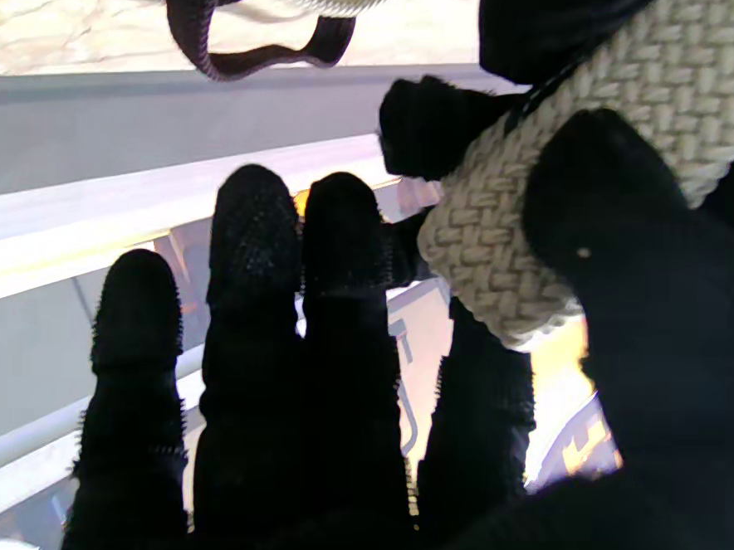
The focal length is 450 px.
(1) When you look at this picture and think about how far things are from the camera, which would you say is nearer, the point at [240, 47] or the point at [331, 221]? Use a full sentence.
Solution: Comparing the point at [240, 47] with the point at [331, 221], the nearer to the camera is the point at [331, 221].
(2) Compute the depth of the point at [459, 391] in camera coordinates. (Unit: inches) No need to be exact. Use a full sentence.
Solution: The distance between the camera and the point at [459, 391] comes out to 5 inches.
(3) How far is the point at [75, 62] from the point at [331, 221] in inches? No need to be exact. Use a full sentence.
Solution: Going straight from the point at [75, 62] to the point at [331, 221] covers 14 inches.
(4) Could you tell me how far apart the point at [240, 47] and the point at [459, 391] really are in inches? No need to be exact. Use a full sentence.
Solution: The point at [240, 47] and the point at [459, 391] are 15 inches apart.
(5) Tell me the distance from the viewpoint to the point at [75, 62]. (Unit: inches) No need to be exact. Use a full sentence.
Solution: The range from the camera to the point at [75, 62] is 13 inches.
(6) Please give distance of the point at [285, 428] from the point at [79, 149]. (Unit: inches) No need to be exact. Use a full sentence.
Solution: Between the point at [285, 428] and the point at [79, 149], the distance is 14 inches.
(7) So how far away from us is the point at [285, 428] in this picture in inches? No need to be exact. Use a full sentence.
Solution: In camera coordinates, the point at [285, 428] has a depth of 3 inches.
(8) i need the depth for the point at [79, 149]
(Unit: inches) No need to be exact. Use a full sentence.
Solution: Along the camera's viewing axis, the point at [79, 149] is 13 inches out.
